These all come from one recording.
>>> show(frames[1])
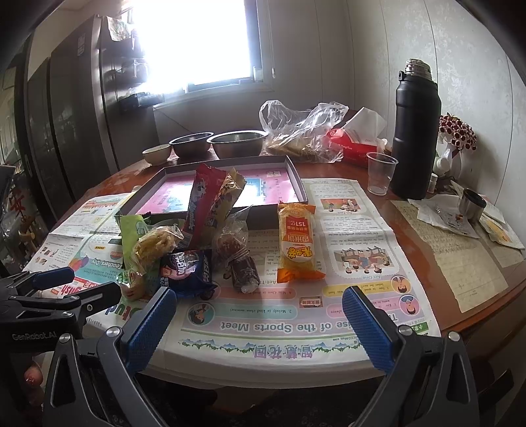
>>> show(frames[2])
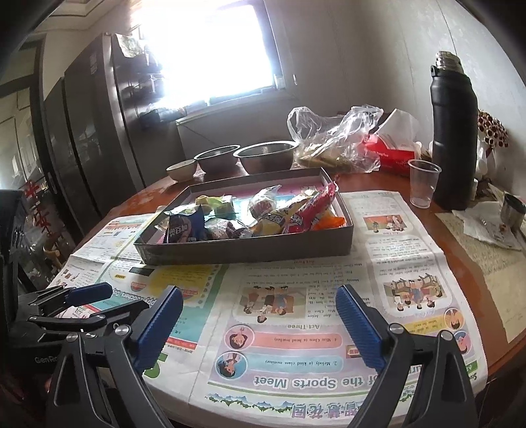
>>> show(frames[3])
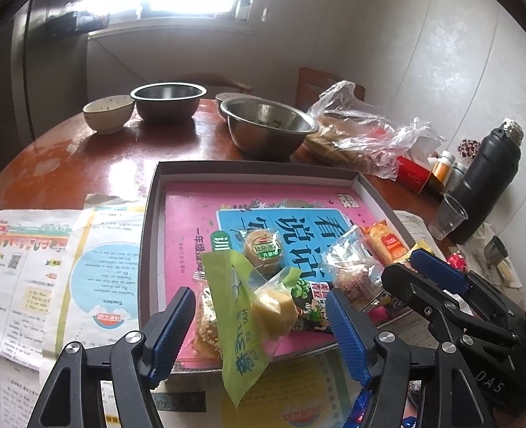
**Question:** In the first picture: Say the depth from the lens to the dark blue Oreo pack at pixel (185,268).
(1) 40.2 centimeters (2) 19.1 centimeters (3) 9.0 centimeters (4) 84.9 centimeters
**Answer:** (2) 19.1 centimeters

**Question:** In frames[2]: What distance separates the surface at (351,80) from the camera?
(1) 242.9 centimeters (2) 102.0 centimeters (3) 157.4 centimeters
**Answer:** (2) 102.0 centimeters

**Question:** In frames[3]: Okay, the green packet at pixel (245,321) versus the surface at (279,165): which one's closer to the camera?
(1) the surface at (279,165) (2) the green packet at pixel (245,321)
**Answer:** (2) the green packet at pixel (245,321)

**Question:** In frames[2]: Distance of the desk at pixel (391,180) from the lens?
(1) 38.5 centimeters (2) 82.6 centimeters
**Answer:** (1) 38.5 centimeters

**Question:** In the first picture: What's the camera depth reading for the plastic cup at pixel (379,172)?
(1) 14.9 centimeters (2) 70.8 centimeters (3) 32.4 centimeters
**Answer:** (3) 32.4 centimeters

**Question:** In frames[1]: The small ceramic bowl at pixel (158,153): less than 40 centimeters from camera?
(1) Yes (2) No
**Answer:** (2) No

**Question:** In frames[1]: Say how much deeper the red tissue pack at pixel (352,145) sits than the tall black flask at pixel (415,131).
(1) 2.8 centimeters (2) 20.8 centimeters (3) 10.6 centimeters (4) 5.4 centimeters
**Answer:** (2) 20.8 centimeters

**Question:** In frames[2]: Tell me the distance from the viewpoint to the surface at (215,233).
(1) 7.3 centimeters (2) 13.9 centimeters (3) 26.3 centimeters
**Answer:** (3) 26.3 centimeters

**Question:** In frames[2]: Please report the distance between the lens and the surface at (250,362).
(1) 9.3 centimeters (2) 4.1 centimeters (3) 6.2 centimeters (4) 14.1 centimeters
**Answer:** (4) 14.1 centimeters

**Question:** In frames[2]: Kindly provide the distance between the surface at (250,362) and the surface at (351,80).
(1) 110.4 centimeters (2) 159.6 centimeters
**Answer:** (2) 159.6 centimeters

